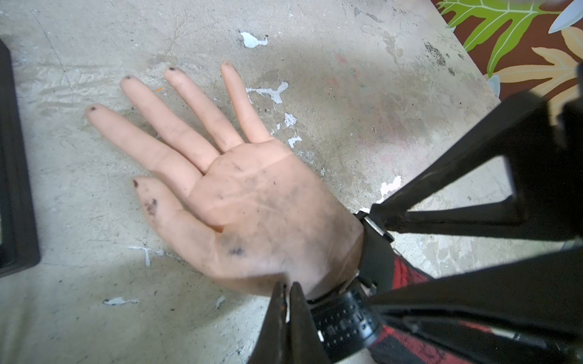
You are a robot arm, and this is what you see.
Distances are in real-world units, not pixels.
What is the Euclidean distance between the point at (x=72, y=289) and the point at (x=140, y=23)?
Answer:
19.8 centimetres
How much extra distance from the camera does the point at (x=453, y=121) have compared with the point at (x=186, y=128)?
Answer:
20.4 centimetres
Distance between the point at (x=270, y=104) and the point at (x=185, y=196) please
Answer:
12.3 centimetres
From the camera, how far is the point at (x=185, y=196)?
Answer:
11.8 centimetres
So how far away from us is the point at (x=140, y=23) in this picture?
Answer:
18.0 centimetres
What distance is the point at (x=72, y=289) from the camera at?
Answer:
10.9 centimetres
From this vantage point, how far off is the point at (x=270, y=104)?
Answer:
20.4 centimetres
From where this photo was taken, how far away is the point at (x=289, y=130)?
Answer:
20.1 centimetres
